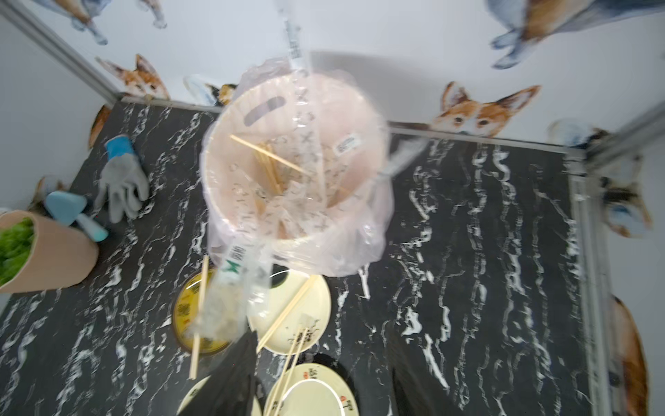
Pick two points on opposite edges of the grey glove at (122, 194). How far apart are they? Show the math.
True span ~ 15.8 cm
Endpoints: (115, 223), (132, 154)
Span in the image = sqrt((132 - 115)**2 + (223 - 154)**2) = 71 px
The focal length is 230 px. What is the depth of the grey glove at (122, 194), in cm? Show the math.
Depth = focal length * true span / span in the image = 230 * 15.8 / 71 = 51.2 cm
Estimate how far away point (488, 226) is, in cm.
43.3
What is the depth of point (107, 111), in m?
0.66
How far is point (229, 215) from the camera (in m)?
0.23
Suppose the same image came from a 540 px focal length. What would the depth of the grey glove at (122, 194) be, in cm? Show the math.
Depth = focal length * true span / span in the image = 540 * 15.8 / 71 = 120.2 cm
